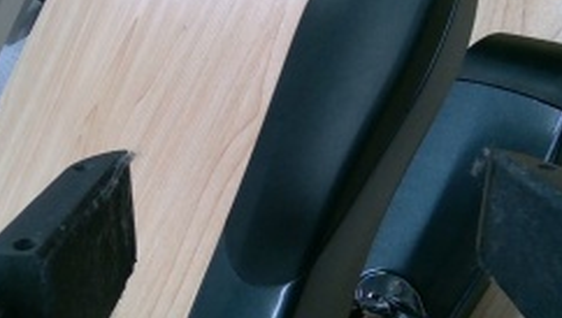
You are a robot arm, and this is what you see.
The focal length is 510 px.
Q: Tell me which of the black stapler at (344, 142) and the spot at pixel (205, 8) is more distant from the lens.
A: The spot at pixel (205, 8) is more distant.
